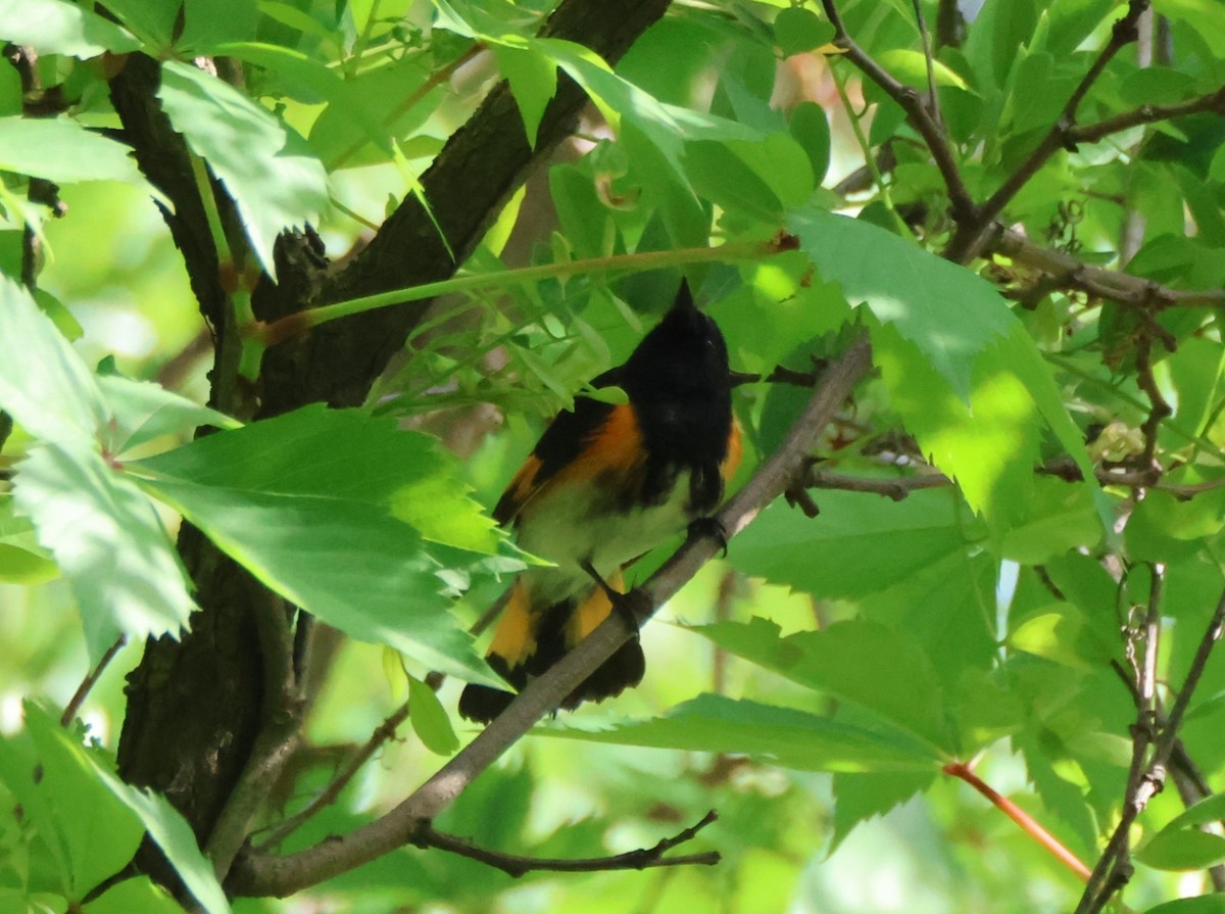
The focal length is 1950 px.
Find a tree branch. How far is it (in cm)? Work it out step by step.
Pixel: (556, 676)
Edge pixels: (233, 893), (870, 363)
Span in pixels = √((870 - 233)² + (893 - 363)²) = 829 px
Actual span ≈ 20.0 cm
Depth = focal length · actual span / span in pixels = 1950 · 20.0 / 829 = 47.0 cm
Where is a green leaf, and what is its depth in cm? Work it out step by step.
Pixel: (766, 735)
Edge pixels: (538, 728), (938, 761)
Span in pixels = √((938 - 538)² + (761 - 728)²) = 401 px
Actual span ≈ 9.5 cm
Depth = focal length · actual span / span in pixels = 1950 · 9.5 / 401 = 46.2 cm
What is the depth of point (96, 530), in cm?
36.3
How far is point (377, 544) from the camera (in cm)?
38.1
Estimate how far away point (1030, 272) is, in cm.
54.5
